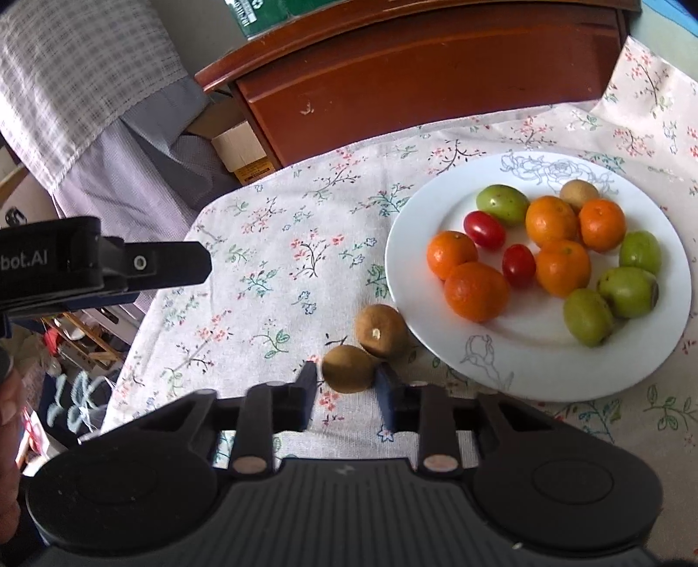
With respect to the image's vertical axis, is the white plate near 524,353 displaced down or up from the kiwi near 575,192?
down
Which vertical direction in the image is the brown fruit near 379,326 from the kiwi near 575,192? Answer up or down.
down
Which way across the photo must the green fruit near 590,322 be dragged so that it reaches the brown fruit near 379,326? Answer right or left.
left
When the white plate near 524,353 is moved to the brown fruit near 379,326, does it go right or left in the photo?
left
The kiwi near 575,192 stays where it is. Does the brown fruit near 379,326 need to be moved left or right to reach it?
right
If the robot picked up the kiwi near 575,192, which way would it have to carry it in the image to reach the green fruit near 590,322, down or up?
down
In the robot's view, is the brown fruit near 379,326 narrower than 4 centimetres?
yep
